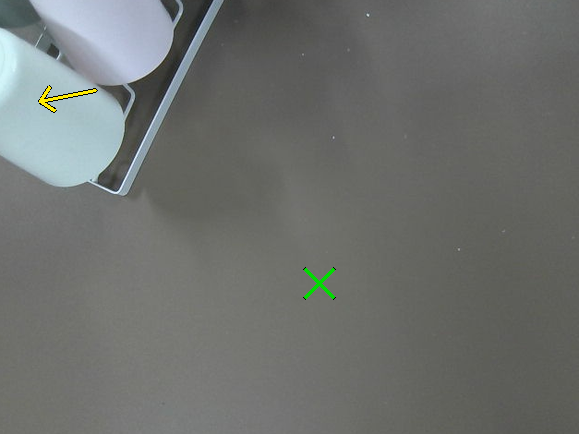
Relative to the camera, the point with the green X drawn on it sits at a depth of 0.34 metres.
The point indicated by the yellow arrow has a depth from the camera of 0.23 metres.
